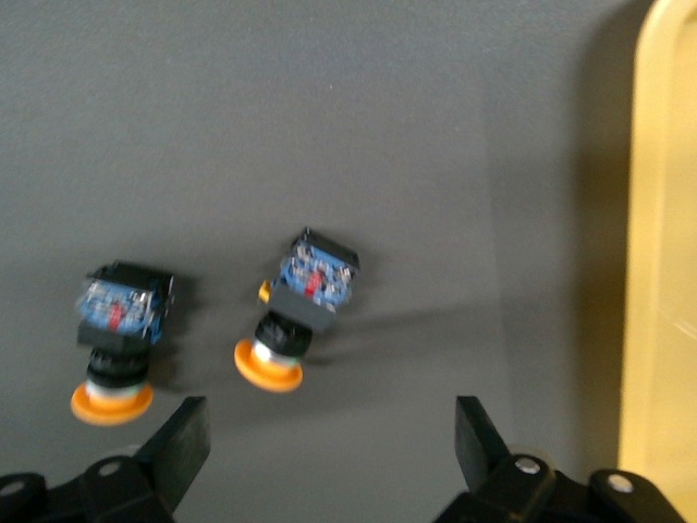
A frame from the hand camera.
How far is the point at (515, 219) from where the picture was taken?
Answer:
22.4 centimeters
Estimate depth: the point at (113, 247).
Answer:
22.5 centimeters
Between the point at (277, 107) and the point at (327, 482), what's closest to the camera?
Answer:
the point at (277, 107)
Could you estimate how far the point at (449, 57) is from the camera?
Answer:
19.9 centimeters
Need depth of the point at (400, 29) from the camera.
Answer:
19.5 centimeters
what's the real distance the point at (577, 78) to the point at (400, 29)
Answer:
8.9 centimeters
